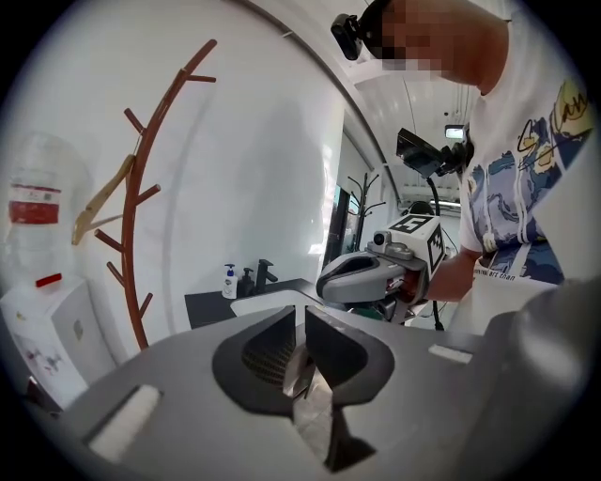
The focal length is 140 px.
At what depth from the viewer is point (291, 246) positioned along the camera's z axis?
981 millimetres

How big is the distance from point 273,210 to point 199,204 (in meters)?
0.40

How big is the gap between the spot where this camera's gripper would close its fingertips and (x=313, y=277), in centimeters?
116.2

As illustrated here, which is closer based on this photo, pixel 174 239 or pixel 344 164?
pixel 174 239

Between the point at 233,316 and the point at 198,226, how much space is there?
41.4 cm

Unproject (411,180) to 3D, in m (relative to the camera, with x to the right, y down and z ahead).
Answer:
(2.763, -1.438, 2.851)

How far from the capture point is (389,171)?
2.59 metres

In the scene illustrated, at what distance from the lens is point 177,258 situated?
503mm

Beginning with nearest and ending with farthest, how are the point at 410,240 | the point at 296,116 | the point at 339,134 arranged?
the point at 410,240 → the point at 296,116 → the point at 339,134

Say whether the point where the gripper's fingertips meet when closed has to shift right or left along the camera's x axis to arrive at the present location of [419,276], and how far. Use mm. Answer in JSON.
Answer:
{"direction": "right", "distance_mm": 137}

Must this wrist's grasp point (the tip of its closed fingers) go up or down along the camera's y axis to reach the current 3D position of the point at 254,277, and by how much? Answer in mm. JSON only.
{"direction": "down", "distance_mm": 173}

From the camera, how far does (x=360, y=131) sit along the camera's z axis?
1548 mm

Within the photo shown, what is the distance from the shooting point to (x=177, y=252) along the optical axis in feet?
1.65

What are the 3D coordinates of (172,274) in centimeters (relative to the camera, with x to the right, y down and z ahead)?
(-56.8, 16.1, 49.2)

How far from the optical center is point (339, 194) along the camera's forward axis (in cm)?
189.6

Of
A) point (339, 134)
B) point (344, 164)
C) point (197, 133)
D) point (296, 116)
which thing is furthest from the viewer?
point (344, 164)

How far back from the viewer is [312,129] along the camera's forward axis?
3.028 ft

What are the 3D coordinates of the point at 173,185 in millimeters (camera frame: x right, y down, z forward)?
(-524, -219, 448)

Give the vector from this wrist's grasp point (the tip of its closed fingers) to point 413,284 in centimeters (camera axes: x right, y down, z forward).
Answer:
(13.4, 0.4, 3.6)

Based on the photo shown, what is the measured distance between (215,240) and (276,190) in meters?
0.44

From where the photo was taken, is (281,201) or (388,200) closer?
(281,201)

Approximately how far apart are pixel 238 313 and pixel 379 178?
119.03 inches

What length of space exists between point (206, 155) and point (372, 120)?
2056 mm

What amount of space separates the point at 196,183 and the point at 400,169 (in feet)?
11.43

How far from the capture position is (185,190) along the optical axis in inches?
19.18

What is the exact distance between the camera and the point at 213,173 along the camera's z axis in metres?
0.56

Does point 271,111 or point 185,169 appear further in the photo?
point 271,111
